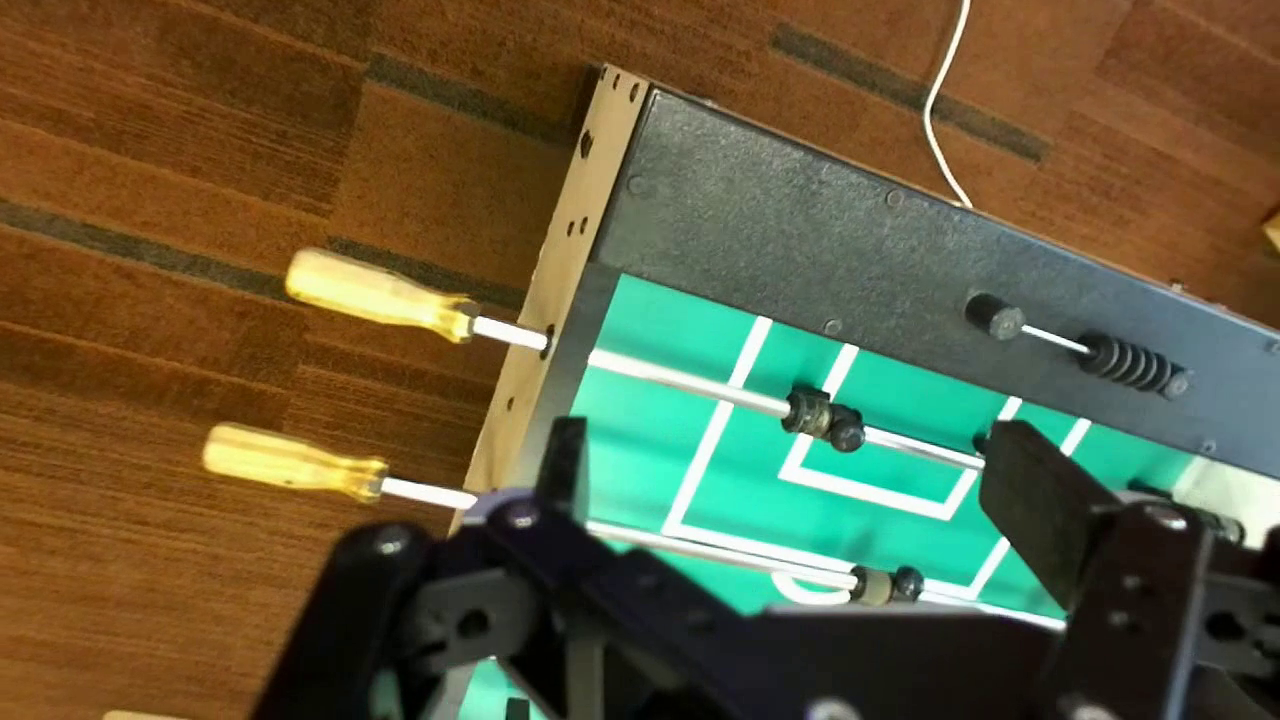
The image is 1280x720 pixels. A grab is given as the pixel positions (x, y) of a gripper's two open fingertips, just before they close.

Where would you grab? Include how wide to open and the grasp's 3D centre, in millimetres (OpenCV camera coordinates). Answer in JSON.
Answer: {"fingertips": [[969, 339], [1010, 286]], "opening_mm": 46, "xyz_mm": [252, -36, 537]}

